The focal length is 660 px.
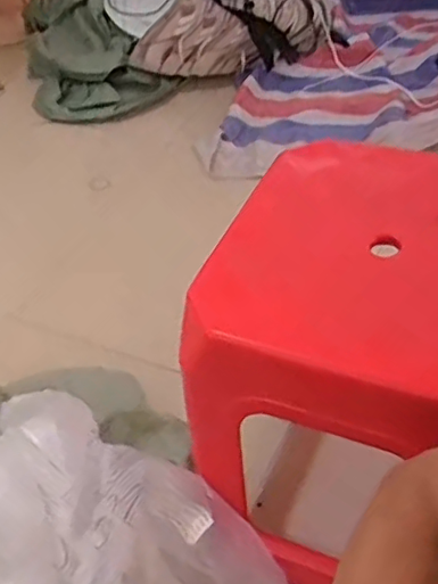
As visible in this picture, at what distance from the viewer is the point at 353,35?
73.13 inches

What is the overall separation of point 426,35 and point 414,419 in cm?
155.3

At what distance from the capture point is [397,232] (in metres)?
0.597

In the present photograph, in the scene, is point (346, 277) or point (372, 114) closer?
point (346, 277)

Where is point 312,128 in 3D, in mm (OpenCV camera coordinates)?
(220, -380, 1559)

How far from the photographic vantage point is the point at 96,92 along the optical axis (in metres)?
1.895

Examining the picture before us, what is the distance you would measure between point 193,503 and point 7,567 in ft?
0.617

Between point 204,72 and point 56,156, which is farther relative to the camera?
point 204,72

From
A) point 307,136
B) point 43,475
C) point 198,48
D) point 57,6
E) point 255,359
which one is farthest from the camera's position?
point 57,6

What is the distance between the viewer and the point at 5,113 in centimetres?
195.5

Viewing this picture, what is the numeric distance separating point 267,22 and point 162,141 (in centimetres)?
46.0

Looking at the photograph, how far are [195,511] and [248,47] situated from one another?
142.8 centimetres

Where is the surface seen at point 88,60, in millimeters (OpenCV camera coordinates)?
(-351, -623, 1877)

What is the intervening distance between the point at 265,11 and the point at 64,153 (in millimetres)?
655

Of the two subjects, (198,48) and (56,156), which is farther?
(198,48)

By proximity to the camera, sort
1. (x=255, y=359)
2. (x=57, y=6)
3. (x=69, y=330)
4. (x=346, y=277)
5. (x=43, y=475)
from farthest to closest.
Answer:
(x=57, y=6)
(x=69, y=330)
(x=43, y=475)
(x=346, y=277)
(x=255, y=359)

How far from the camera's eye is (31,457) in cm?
67.2

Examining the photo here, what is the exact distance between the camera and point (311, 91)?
171.7 cm

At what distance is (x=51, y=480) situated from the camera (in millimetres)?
652

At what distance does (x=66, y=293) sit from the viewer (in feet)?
4.281

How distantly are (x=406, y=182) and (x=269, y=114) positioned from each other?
1.126 m

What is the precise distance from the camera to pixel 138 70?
1.861 metres

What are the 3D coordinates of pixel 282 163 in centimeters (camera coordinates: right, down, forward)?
(6.8, -13.4, 70.3)
